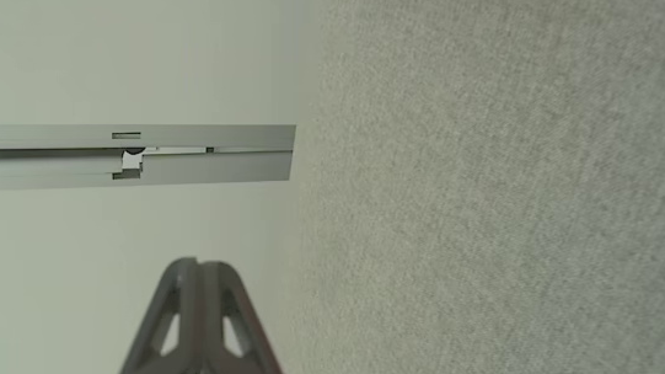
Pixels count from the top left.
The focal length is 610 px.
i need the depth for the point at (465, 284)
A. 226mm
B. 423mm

A

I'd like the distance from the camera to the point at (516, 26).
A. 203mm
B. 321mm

A

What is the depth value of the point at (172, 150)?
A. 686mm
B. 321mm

A

